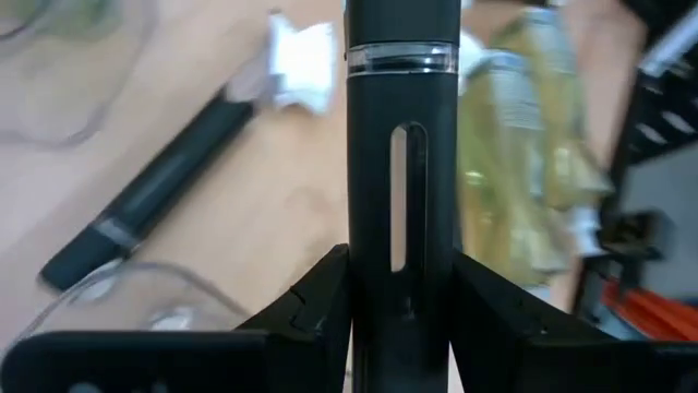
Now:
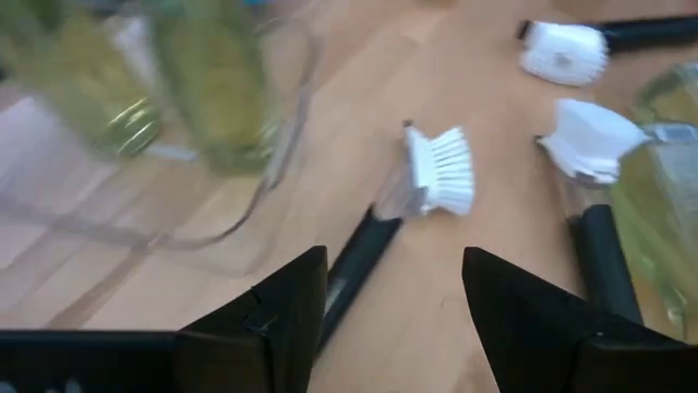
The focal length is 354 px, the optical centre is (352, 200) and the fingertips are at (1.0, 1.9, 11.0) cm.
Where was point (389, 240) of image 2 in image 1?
[240, 126]
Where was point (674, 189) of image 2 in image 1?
[501, 108]
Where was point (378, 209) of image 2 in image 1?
[231, 90]
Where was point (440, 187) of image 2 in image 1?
[298, 77]
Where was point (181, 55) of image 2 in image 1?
out of view
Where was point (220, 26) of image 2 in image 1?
out of view
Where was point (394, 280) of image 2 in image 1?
[242, 169]
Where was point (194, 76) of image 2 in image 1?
out of view
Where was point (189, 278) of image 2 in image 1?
out of view
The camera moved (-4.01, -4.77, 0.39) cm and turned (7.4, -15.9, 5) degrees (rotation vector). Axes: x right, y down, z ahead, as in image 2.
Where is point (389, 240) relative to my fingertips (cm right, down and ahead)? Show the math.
In image 1: (240, 126)
Lens distortion: small
Corrected for the turn = (240, 126) rotated by (-7.4, 15.9, -5) degrees = (339, 181)
Shift in y = 181 − 240 = -59 px
Pixels from centre = 181 − 200 = -19 px
Depth = (focal length × move down − pixels from centre × move ahead) / shift = (354 × (-4.77) − (-19) × 0.39) / (-59) = (-1688.58 − (-7.41)) / (-59) = -1681.17 / (-59) = 28.5 cm
Right of the camera = (x − centre x) × depth / focal length = (389 − 352) × 28.5 / 354 = 3.0 cm
Down from the camera = (y − centre y) × depth / focal length = (240 − 200) × 28.5 / 354 = 3.2 cm
Offset = (right, down, depth) − fingertips = (3.0, 3.2, 28.5) − (1.0, 1.9, 11.0) = (2.0, 1.3, 17.5) cm
Would the fingertips close on that exact spot? no
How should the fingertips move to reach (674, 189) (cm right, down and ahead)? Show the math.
In image 1: (501, 108)
Lens distortion: small
Corrected for the turn = (501, 108) rotated by (-7.4, 15.9, -5) degrees = (620, 125)
Shift in y = 125 − 189 = -64 px
Pixels from centre = 125 − 200 = -75 px
Depth = (focal length × move down − pixels from centre × move ahead) / shift = (354 × (-4.77) − (-75) × 0.39) / (-64) = (-1688.58 − (-29.25)) / (-64) = -1659.33 / (-64) = 25.9 cm
Right of the camera ≈ 23.9 cm
Down from the camera ≈ -0.8 cm
Offset = (right, down, depth) − fingertips = (23.9, -0.8, 25.9) − (1.0, 1.9, 11.0) = (22.9, -2.7, 14.9) cm
Would the fingertips close on that exact spot? no
